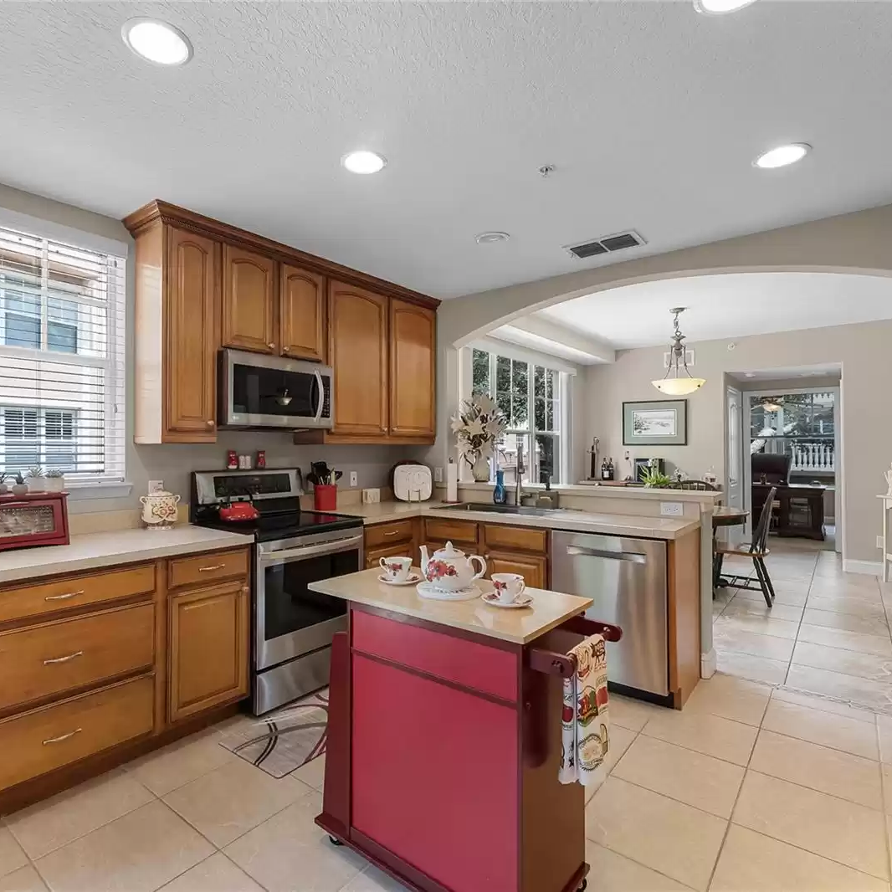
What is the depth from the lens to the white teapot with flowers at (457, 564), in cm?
182.9
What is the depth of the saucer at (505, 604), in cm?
171.1
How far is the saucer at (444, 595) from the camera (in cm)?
177.8
